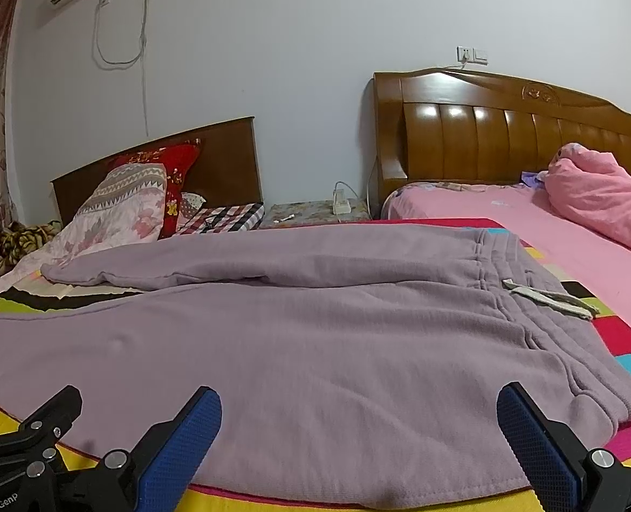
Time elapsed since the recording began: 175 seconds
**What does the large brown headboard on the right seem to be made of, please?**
It seems to be made of polished wood.

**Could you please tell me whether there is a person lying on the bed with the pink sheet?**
No, nobody is lying on the bed with the pink sheet.

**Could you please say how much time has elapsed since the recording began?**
175 seconds have elapsed since the recording began.

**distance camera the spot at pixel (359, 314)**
11.9 inches.

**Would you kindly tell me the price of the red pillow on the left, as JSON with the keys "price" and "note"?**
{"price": null, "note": "The photo can't show what the pillow cost."}

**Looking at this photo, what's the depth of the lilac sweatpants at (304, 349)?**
10.5 inches.

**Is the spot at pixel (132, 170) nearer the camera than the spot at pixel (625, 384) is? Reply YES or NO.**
NO.

